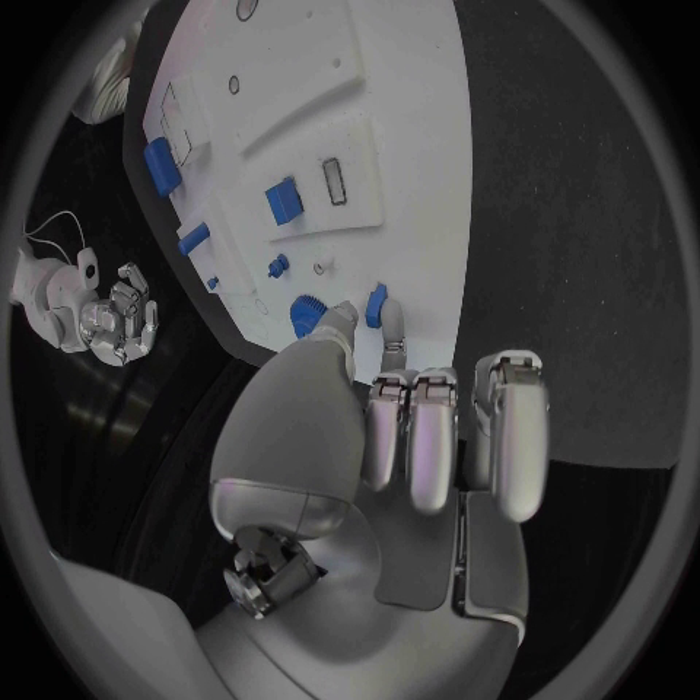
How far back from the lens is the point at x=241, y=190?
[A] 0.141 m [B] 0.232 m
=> A
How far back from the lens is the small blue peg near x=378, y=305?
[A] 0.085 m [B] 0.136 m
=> B
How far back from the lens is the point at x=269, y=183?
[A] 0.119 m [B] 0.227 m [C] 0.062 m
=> A
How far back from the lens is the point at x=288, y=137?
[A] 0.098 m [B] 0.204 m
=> A
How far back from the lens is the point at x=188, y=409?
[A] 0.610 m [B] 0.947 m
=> B
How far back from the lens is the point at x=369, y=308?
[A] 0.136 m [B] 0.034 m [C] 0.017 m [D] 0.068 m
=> A
